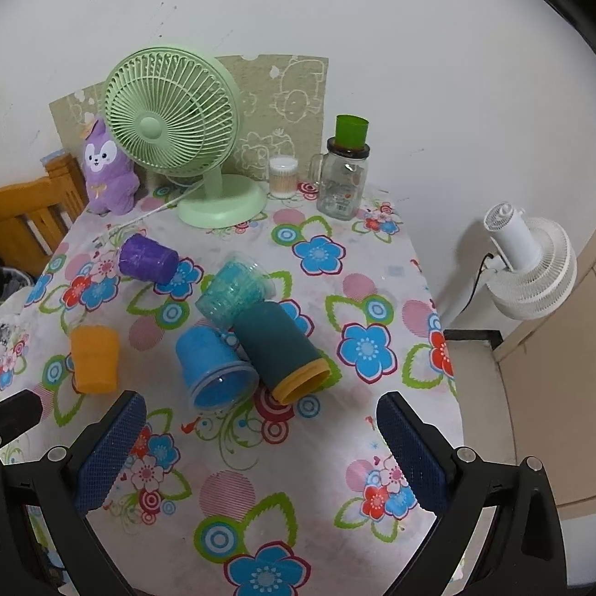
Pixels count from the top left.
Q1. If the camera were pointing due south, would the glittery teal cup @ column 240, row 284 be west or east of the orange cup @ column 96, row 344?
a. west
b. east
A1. a

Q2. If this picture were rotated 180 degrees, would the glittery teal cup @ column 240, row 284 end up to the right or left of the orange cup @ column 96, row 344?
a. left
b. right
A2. a

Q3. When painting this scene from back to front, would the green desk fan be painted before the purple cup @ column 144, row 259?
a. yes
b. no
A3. b

